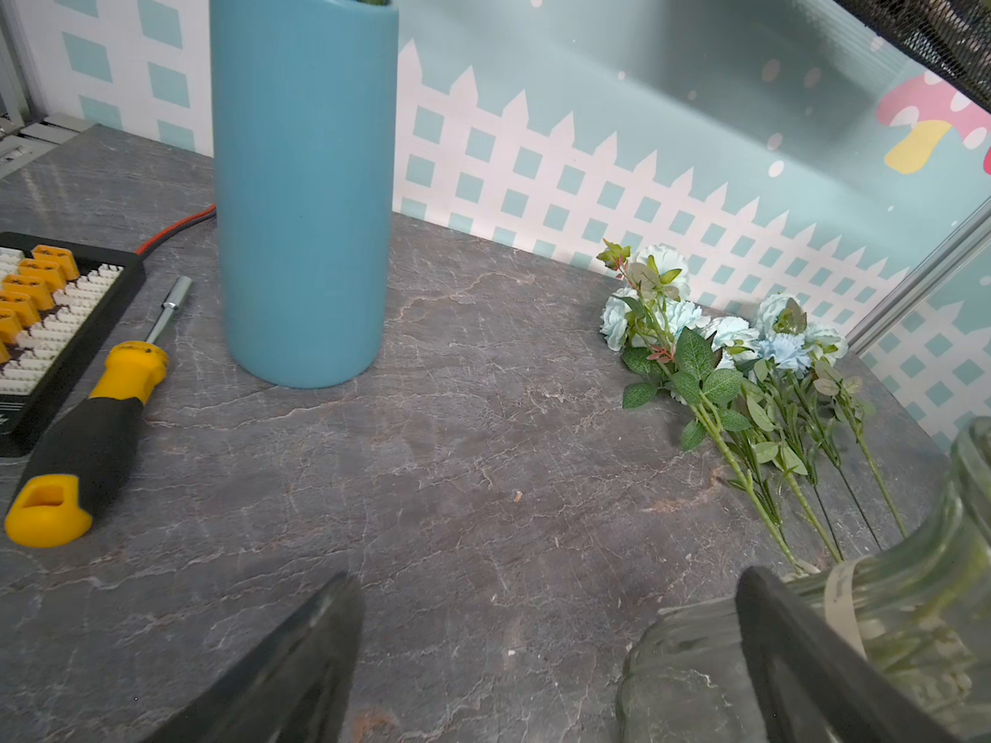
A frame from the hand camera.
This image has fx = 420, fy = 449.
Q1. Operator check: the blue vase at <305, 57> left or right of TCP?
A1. left

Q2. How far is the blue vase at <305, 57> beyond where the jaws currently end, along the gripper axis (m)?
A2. approx. 0.141 m

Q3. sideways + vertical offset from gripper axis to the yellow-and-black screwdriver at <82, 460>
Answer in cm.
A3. left by 21.1 cm; down by 3.5 cm

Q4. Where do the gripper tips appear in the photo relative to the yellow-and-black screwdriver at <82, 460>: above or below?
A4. below

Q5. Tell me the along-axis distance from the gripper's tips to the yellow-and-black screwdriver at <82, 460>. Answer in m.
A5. approx. 0.086 m

